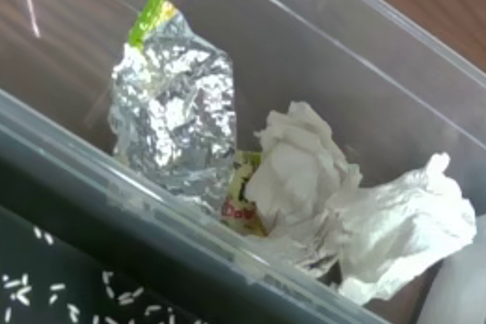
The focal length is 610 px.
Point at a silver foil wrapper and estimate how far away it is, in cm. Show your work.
Location: (174, 71)
Endpoints: (110, 112), (233, 112)
Apparent size = 233 − 110 = 123 px
Physical size ≈ 5.9 cm
Depth = focal length × physical size ÷ apparent size = 610 × 5.9 ÷ 123 = 29.3 cm
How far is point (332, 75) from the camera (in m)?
0.304
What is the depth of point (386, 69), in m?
0.287
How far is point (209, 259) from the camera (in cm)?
25.4
